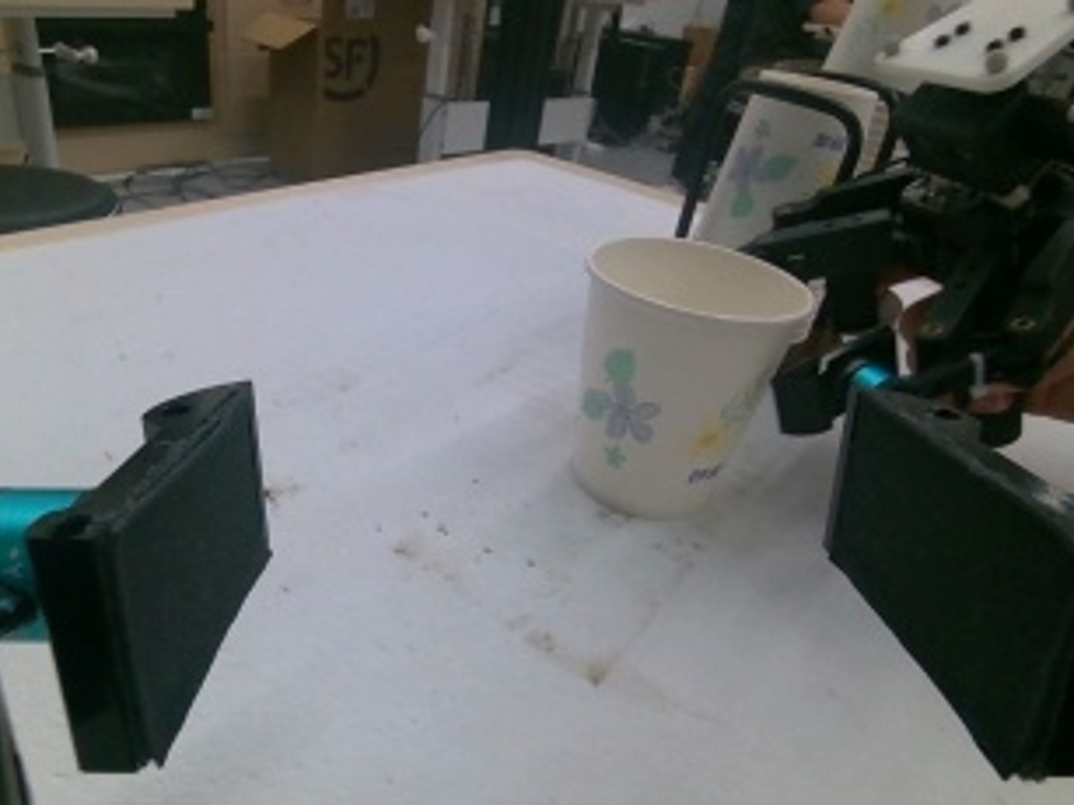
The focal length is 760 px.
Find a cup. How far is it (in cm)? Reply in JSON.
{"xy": [666, 411], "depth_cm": 24.1}
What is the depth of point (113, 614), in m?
0.069
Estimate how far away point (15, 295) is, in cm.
34.7
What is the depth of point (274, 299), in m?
0.381
